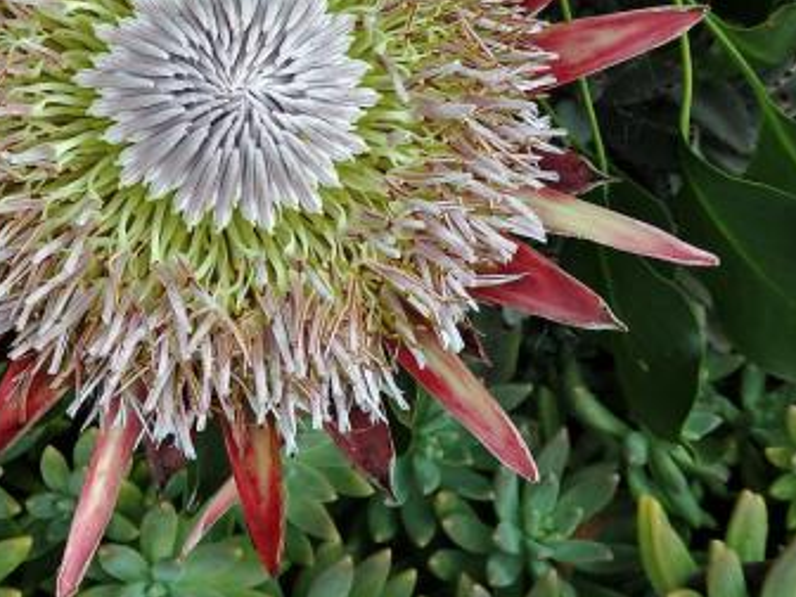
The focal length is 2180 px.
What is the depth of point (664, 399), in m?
0.50
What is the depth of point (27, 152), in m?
0.40
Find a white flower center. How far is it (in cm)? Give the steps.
Location: (230, 91)
Edge pixels: (100, 36), (363, 143)
Apparent size = sqrt((363 - 100)^2 + (143 - 36)^2) = 284 px
Real size ≈ 5.3 cm
Distance = focal length * real size / apparent size = 2180 * 5.3 / 284 = 40.7 cm
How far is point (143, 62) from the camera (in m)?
0.40
